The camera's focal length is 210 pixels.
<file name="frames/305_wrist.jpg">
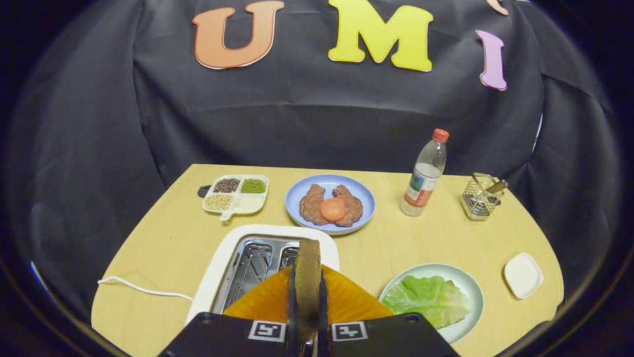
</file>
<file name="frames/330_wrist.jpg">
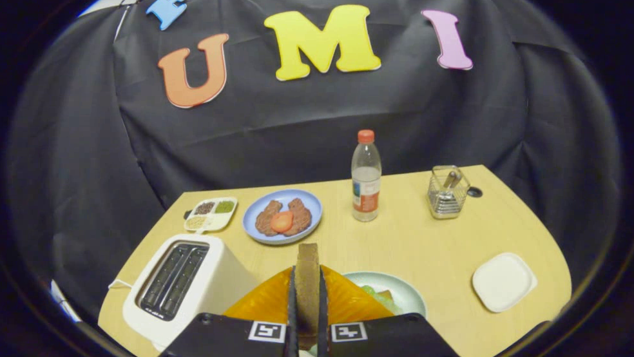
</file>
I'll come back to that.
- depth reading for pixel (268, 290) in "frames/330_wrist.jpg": 0.104 m
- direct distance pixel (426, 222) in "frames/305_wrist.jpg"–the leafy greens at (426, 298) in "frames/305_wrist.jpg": 0.241 m
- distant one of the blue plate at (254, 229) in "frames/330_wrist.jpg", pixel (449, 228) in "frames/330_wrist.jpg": the blue plate at (254, 229) in "frames/330_wrist.jpg"
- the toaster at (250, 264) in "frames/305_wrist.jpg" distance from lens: 0.181 m
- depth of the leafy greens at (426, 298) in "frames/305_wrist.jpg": 0.240 m
